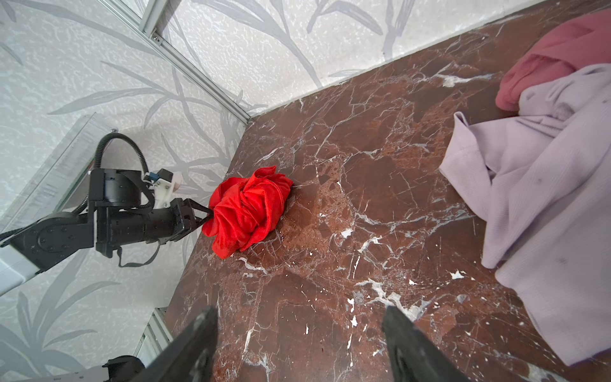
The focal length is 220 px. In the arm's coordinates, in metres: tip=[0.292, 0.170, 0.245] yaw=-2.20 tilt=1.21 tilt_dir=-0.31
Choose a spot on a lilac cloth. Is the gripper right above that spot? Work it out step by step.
Lilac cloth: pixel (527, 167)
Where the gripper would land: (427, 339)
Gap right in the image ≈ 0.144 m
Gap up in the image ≈ 0.123 m
Image right, in the arm's axes = (cos(yaw), sin(yaw)) = (cos(-2.20), sin(-2.20)) = (-0.589, -0.808)
Image up, in the arm's axes = (-sin(yaw), cos(yaw)) = (0.808, -0.589)
Move = gap right · image right + gap up · image up = 0.144 · (-0.589, -0.808) + 0.123 · (0.808, -0.589) = (0.015, -0.189) m
Target = tip + move = (0.292, 0.170) + (0.015, -0.189) = (0.307, -0.019) m
Distance to move = √(0.015² + (-0.189)²) = 0.190 m
Lined up (within 0.02 m)? 0.190 ≥ 0.02, so no
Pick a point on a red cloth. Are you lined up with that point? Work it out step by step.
Red cloth: pixel (247, 202)
Where the gripper would land: (427, 339)
Gap right in the image ≈ -0.247 m
Gap up in the image ≈ 0.233 m
Image right, in the arm's axes = (cos(yaw), sin(yaw)) = (cos(-2.20), sin(-2.20)) = (-0.589, -0.808)
Image up, in the arm's axes = (-sin(yaw), cos(yaw)) = (0.808, -0.589)
Move = gap right · image right + gap up · image up = -0.247 · (-0.589, -0.808) + 0.233 · (0.808, -0.589) = (0.334, 0.062) m
Target = tip + move = (0.292, 0.170) + (0.334, 0.062) = (0.626, 0.232) m
Distance to move = √(0.334² + 0.062²) = 0.340 m
Lined up (within 0.02 m)? 0.340 ≥ 0.02, so no
